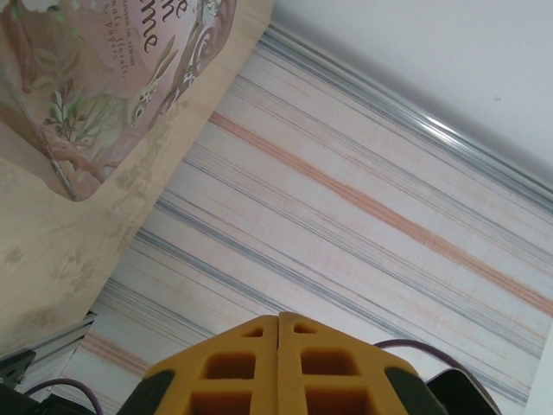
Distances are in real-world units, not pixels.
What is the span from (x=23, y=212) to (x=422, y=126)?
2.653ft

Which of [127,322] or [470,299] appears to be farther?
[470,299]

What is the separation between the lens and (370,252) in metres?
0.76

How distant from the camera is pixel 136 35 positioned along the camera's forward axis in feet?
0.50

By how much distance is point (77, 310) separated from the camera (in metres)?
0.54

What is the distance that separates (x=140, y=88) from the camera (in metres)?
0.18

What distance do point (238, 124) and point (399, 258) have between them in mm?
478

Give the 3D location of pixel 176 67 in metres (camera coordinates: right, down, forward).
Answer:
(-0.059, -0.085, 0.207)

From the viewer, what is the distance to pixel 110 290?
66.6cm

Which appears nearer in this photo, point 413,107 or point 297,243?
point 297,243

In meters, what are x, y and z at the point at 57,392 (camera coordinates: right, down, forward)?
(-0.399, 0.345, 0.616)

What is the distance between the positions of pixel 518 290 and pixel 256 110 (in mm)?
761

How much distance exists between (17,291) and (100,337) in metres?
0.37

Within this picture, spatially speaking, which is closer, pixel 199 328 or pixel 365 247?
pixel 199 328

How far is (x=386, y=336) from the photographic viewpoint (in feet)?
2.43

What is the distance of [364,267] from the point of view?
2.476 ft

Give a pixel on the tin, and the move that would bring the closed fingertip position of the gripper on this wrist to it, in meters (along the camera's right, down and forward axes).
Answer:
(95, 78), offset (-0.075, -0.088, 0.046)

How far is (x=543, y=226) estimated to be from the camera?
838 millimetres
